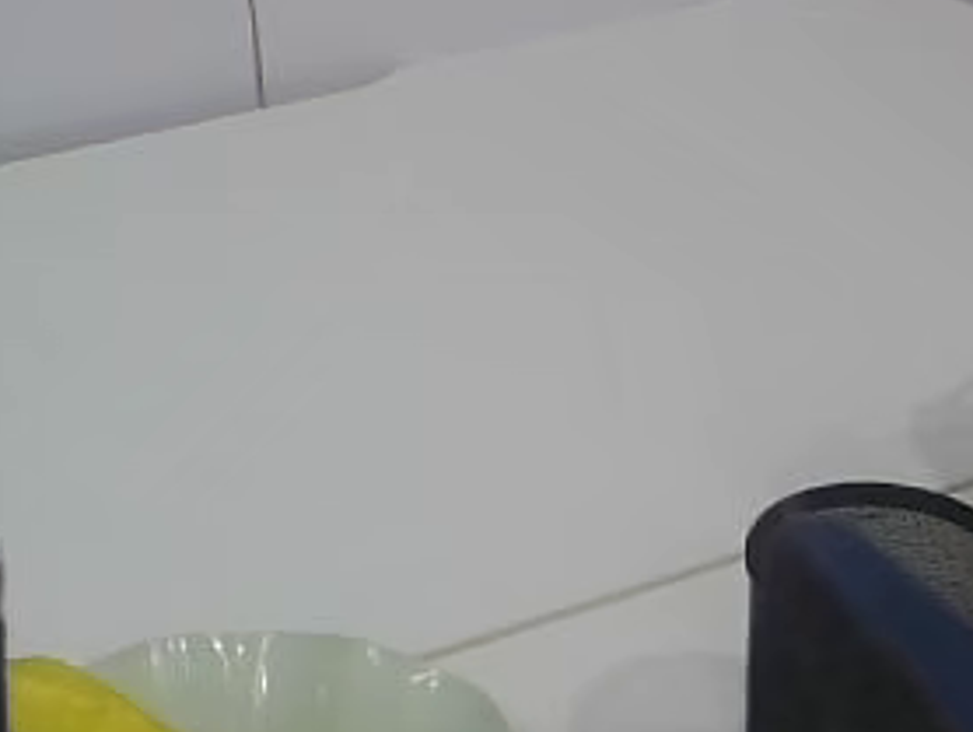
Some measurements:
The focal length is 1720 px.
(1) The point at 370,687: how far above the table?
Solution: 0.05 m
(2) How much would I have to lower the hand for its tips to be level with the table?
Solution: 0.36 m
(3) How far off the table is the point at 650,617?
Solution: 0.00 m
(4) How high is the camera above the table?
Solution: 0.44 m
